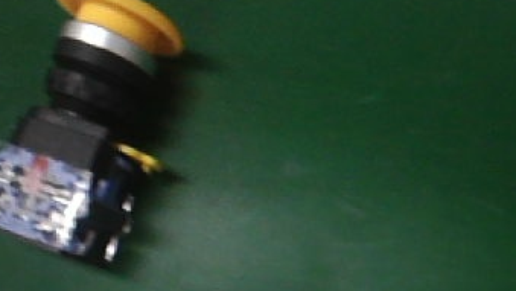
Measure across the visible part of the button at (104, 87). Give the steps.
Physical span: about 7.6 cm
Opposite edges: (33, 241), (144, 2)
Apparent span = sqrt((144 - 33)^2 + (241 - 2)^2) = 264 px
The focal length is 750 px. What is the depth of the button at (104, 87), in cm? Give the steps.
Distance from the camera = focal length * physical span / apparent span = 750 * 7.6 / 264 = 21.6 cm
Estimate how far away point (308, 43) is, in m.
0.243
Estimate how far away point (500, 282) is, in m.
0.217
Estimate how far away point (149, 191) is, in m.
0.239
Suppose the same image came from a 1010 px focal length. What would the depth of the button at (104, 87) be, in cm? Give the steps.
Distance from the camera = focal length * physical span / apparent span = 1010 * 7.6 / 264 = 29.1 cm
